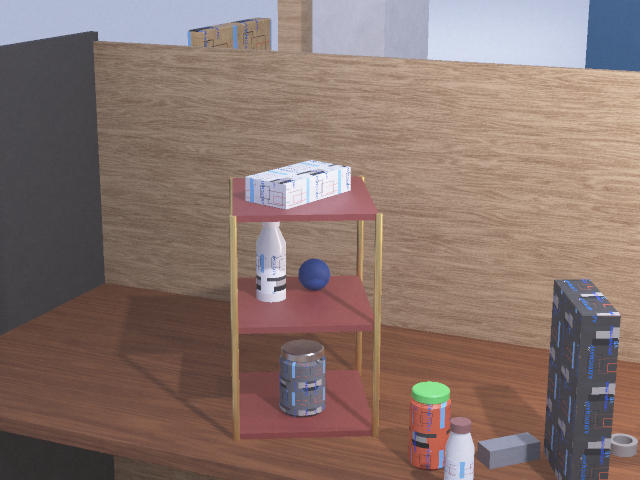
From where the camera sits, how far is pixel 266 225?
1980 millimetres

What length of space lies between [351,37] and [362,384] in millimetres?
2258

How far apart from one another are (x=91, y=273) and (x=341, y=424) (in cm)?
93.6

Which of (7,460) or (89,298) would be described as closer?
(7,460)

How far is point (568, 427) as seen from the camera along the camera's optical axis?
1738 mm

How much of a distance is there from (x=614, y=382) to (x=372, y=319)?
419 mm

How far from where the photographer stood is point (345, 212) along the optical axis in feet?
6.085

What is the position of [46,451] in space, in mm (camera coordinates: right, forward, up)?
(-608, 2599, -470)

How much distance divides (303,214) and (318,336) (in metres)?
0.611

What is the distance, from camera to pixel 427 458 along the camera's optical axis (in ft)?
5.976

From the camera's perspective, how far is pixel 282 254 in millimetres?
1992

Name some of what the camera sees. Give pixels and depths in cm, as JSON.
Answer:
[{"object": "bottle", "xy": [459, 451], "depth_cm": 168.6}]

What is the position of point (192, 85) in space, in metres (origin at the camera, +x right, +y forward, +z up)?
(-0.274, 2.512, 0.332)

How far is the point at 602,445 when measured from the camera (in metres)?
1.716

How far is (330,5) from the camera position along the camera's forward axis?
4169 mm

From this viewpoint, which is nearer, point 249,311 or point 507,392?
point 249,311

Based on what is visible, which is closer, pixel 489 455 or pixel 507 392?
pixel 489 455

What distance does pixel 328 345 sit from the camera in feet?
7.724
